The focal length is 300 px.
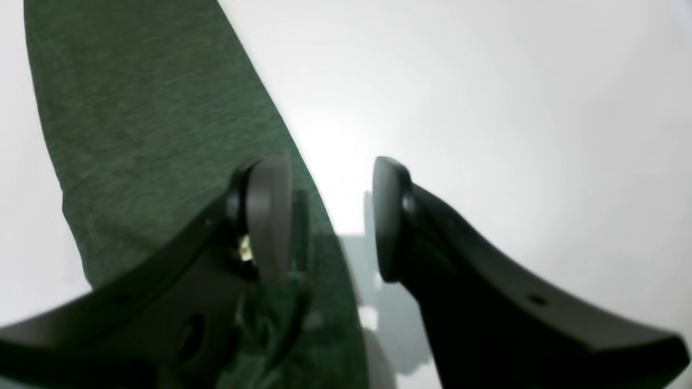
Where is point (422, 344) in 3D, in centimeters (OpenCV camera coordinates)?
(4.4, 8.6, 16.9)

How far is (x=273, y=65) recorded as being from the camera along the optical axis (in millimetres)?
179

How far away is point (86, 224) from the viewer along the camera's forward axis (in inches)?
6.53

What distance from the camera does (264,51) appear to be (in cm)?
17.9

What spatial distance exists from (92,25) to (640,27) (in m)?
0.350

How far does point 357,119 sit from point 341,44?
0.158ft

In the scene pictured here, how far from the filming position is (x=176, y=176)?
0.562 feet

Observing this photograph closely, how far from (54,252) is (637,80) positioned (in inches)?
14.72

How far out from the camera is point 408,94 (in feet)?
0.595

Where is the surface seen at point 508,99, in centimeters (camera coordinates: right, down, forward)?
(10.2, -6.0, 18.5)

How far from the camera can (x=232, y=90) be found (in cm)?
17.6

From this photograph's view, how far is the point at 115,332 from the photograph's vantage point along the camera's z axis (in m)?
0.047

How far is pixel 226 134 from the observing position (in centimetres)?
17.4

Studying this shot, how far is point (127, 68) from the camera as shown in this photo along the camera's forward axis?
174mm

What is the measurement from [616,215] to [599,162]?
34mm

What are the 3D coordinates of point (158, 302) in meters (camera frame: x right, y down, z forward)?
(-0.036, 0.021, 0.057)

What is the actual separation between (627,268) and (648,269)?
14 millimetres

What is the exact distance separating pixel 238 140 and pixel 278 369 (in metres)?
0.128
